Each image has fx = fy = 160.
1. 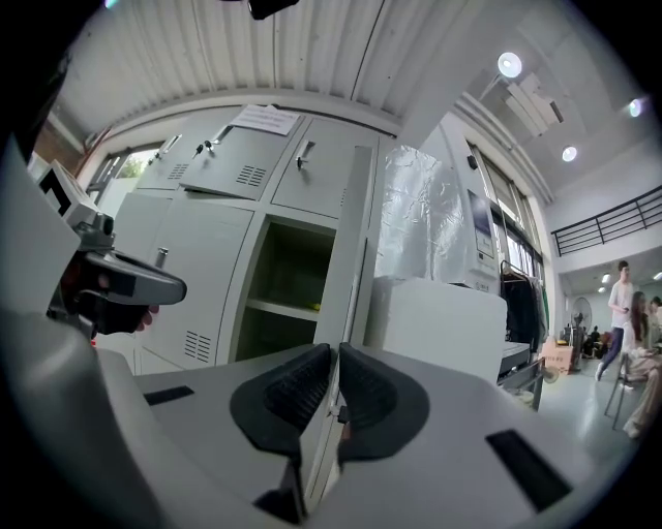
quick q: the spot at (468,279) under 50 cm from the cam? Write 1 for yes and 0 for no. 0
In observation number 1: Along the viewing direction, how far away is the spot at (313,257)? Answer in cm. 74.2
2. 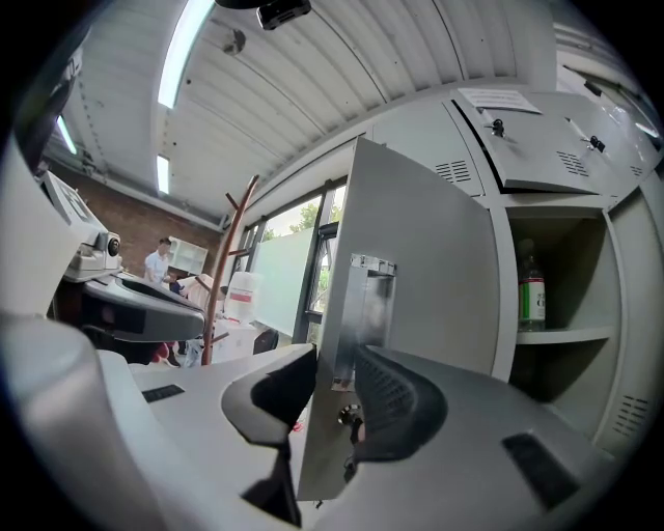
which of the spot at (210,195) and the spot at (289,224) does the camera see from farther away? spot at (210,195)
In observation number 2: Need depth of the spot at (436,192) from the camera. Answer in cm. 15.1
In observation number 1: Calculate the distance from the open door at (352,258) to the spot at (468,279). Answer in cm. 137.3
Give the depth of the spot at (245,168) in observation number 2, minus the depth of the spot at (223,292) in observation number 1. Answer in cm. 169.8
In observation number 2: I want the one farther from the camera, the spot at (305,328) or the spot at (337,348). spot at (305,328)
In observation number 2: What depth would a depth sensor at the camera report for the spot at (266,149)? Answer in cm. 168.5
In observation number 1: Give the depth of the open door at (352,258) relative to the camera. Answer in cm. 12.7
